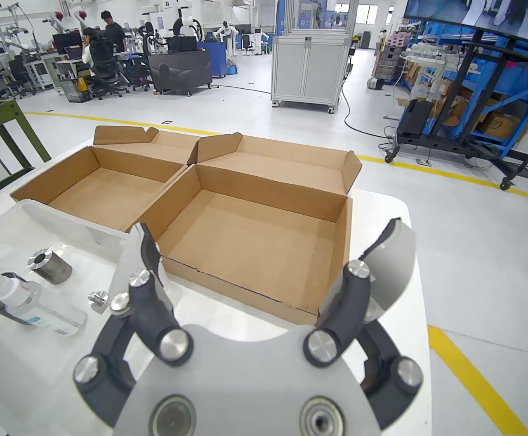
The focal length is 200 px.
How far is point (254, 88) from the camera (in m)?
3.43
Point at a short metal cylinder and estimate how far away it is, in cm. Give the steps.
Location: (50, 266)
Endpoints: (42, 277), (57, 255)
Size in pixels = √((57 − 42)² + (277 − 255)²) = 27 px
Real size ≈ 4.1 cm
Distance = focal length × real size / size in pixels = 200 × 4.1 / 27 = 30.4 cm
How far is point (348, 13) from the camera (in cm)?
184.9
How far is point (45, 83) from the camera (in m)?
3.95
